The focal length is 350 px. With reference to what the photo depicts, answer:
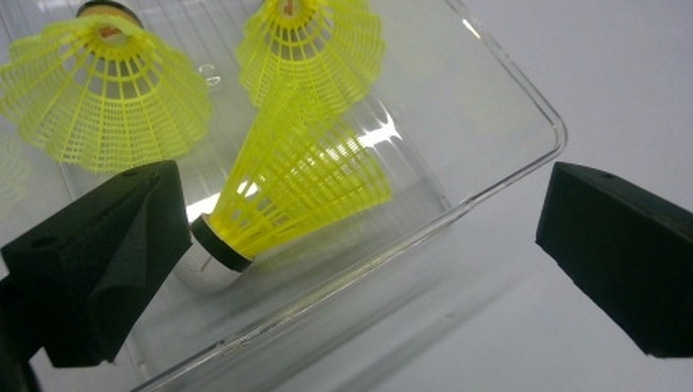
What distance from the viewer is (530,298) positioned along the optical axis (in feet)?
0.562

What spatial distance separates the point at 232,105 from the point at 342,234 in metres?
0.087

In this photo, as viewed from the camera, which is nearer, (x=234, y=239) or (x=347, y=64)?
(x=234, y=239)

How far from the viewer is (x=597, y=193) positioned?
7.2 centimetres

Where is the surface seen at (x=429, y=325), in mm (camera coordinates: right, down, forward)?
(36, 58, 158)

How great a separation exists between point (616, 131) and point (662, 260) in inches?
8.11

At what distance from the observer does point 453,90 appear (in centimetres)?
21.2

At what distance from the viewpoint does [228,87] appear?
0.607ft

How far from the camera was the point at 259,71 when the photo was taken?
0.184 metres

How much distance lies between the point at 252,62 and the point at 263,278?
112mm

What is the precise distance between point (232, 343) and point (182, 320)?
0.023 metres

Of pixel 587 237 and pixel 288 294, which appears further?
pixel 288 294

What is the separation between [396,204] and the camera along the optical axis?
0.177 m

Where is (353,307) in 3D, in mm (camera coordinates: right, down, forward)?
(3, 48, 155)

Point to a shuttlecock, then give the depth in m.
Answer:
(301, 187), 0.128 m

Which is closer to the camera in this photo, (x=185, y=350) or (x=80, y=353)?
(x=80, y=353)

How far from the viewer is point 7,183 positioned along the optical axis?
150 mm

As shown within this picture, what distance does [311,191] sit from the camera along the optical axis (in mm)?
129
